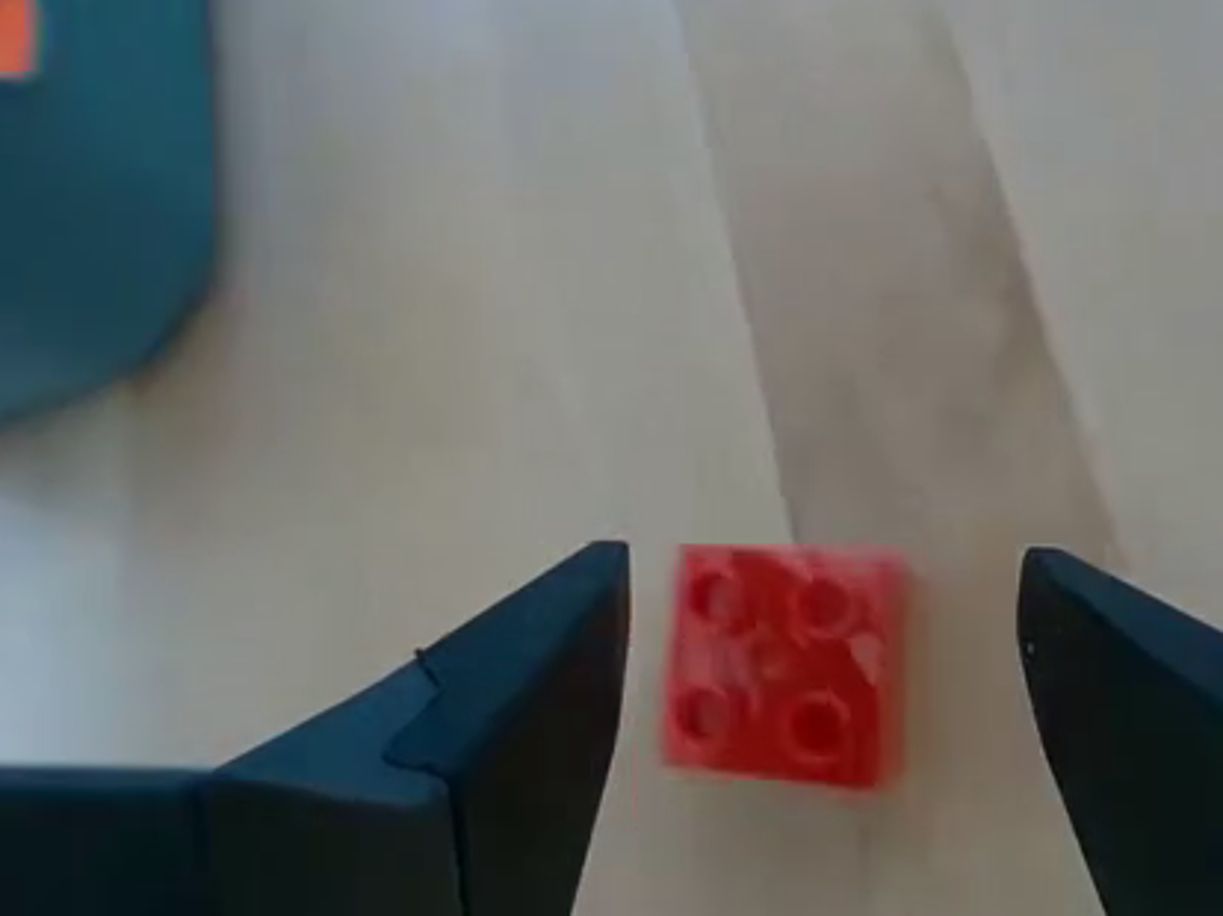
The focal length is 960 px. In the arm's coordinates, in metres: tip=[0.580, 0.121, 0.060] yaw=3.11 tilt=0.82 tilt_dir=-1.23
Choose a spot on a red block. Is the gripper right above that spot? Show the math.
Red block: at (787, 610)
Where the gripper would land: (896, 639)
Offset right in the image ≈ -0.016 m
Offset up in the image ≈ 0.004 m
Image right, in the arm's axes = (cos(yaw), sin(yaw)) = (cos(3.11), sin(3.11)) = (-1.000, 0.032)
Image up, in the arm's axes = (-sin(yaw), cos(yaw)) = (-0.032, -1.000)
Move = offset right · image right + offset up · image up = -0.016 · (-1.000, 0.032) + 0.004 · (-0.032, -1.000) = (0.016, -0.005) m
Target = tip + move = (0.580, 0.121) + (0.016, -0.005) = (0.596, 0.116) m
Length of the move = √(0.016² + (-0.005)²) = 0.017 m
Lined up (within 0.02 m)? 0.017 < 0.02, so yes
